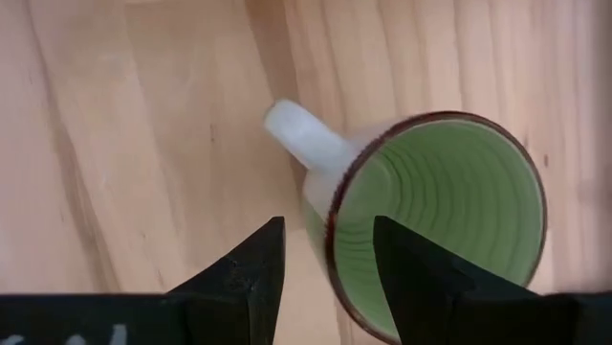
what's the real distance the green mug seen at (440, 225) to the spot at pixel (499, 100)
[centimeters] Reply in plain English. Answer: As the crow flies, the green mug seen at (440, 225) to the spot at pixel (499, 100) is 13.2 centimeters.
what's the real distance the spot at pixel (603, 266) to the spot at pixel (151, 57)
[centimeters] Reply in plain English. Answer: As the crow flies, the spot at pixel (603, 266) to the spot at pixel (151, 57) is 39.2 centimeters.
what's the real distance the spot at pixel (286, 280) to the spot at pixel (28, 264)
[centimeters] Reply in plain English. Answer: As the crow flies, the spot at pixel (286, 280) to the spot at pixel (28, 264) is 15.4 centimeters.
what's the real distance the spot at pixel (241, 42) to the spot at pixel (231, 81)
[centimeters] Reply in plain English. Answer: As the crow flies, the spot at pixel (241, 42) to the spot at pixel (231, 81) is 2.5 centimeters.
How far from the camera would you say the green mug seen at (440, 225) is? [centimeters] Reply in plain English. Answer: The distance between the lens and the green mug seen at (440, 225) is 15.9 centimeters.
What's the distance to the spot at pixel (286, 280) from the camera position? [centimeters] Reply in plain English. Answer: The z-distance from the camera to the spot at pixel (286, 280) is 21.3 centimeters.
